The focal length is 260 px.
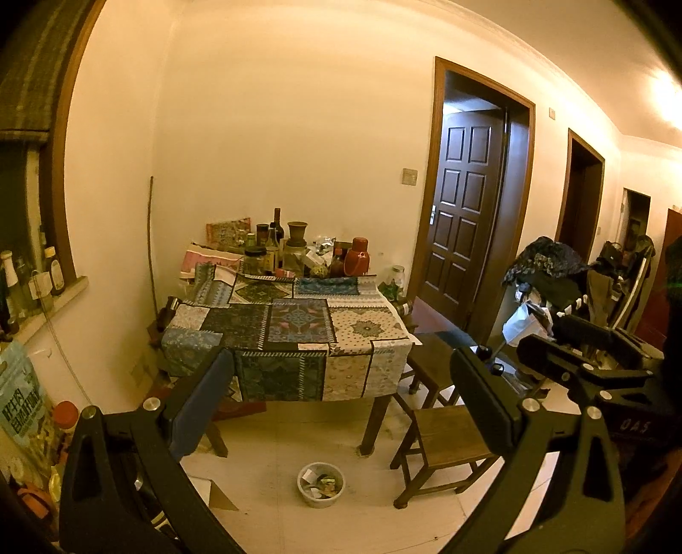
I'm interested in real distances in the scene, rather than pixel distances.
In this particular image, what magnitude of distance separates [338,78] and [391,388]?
1.365 metres

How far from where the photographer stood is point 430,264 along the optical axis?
2450 millimetres

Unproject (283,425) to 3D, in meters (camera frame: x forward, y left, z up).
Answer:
(1.101, 0.284, -0.737)

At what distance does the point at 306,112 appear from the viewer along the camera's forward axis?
1069 mm

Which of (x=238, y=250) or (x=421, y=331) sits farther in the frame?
(x=421, y=331)

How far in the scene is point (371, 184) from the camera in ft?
4.178

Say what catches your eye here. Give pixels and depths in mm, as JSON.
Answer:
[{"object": "wooden stool", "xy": [443, 452], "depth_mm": 627}]

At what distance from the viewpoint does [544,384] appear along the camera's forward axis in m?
1.289

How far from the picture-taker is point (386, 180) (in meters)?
1.278

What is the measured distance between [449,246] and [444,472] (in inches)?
71.34

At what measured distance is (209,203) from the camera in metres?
1.136

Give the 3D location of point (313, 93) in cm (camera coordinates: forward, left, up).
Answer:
(103.4, 13.9, 86.9)

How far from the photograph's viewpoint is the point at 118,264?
2.762 ft

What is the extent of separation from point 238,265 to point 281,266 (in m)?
0.200

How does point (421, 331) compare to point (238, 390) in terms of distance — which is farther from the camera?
point (421, 331)

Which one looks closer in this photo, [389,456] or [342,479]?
[342,479]

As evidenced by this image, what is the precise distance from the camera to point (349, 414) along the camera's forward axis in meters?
1.233

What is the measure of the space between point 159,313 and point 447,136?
8.656 feet
